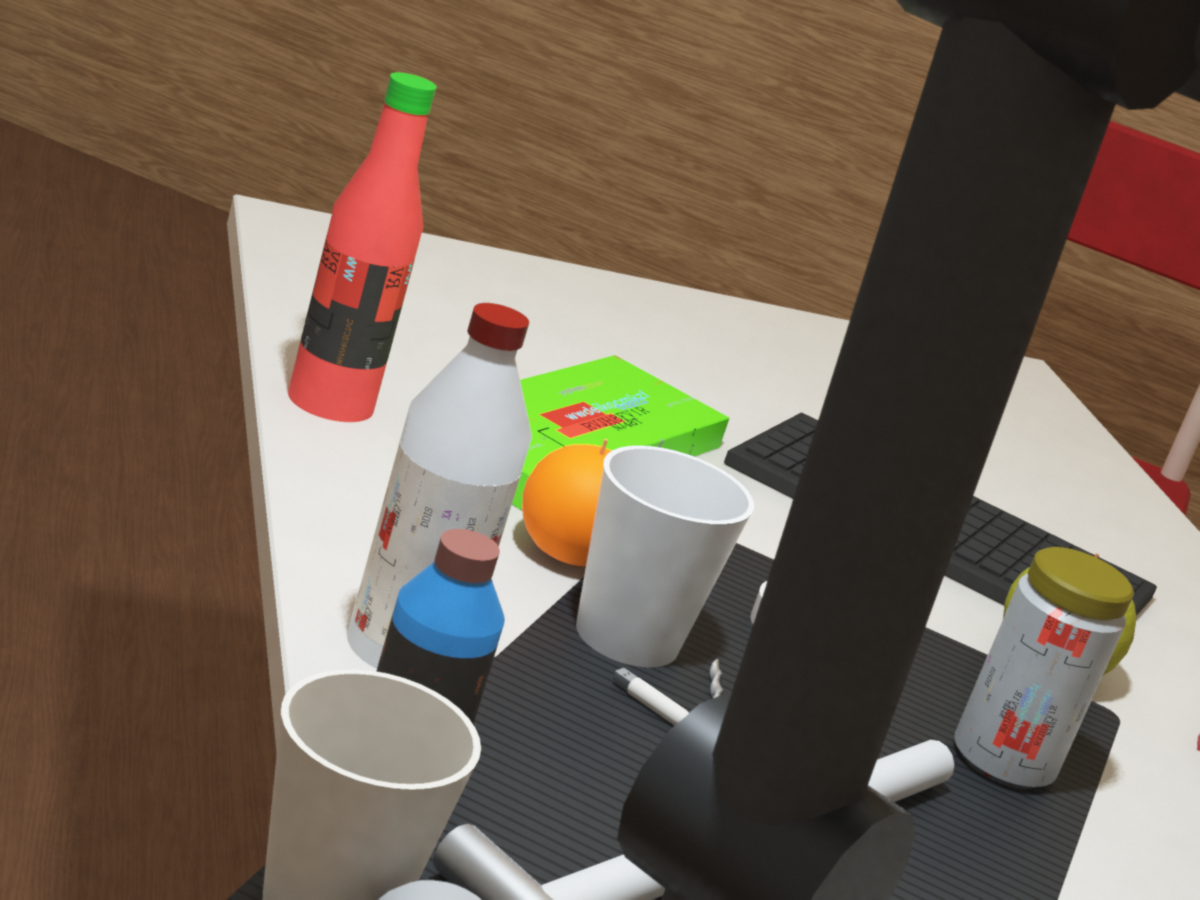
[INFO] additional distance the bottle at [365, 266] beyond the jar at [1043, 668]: 17 cm
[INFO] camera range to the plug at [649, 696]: 115 cm
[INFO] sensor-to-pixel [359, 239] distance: 133 cm
